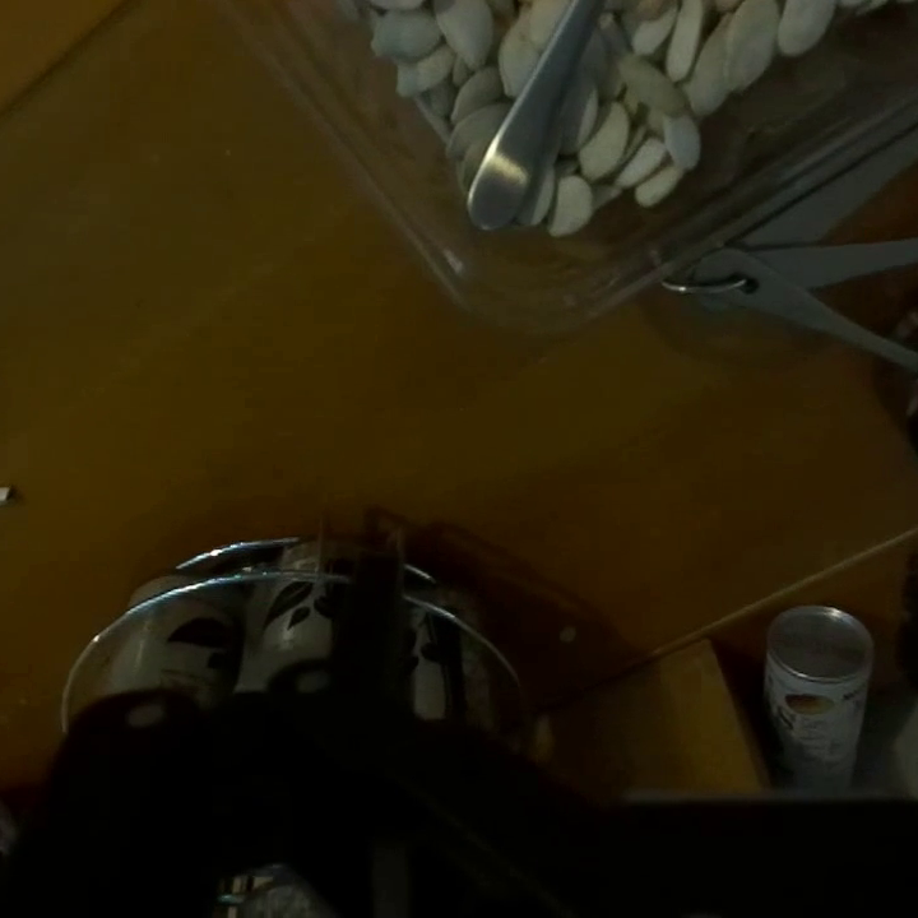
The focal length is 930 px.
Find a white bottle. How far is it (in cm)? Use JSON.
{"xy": [816, 696], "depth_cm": 36.3}
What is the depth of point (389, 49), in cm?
21.4
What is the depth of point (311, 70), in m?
0.256
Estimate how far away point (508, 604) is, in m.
0.381
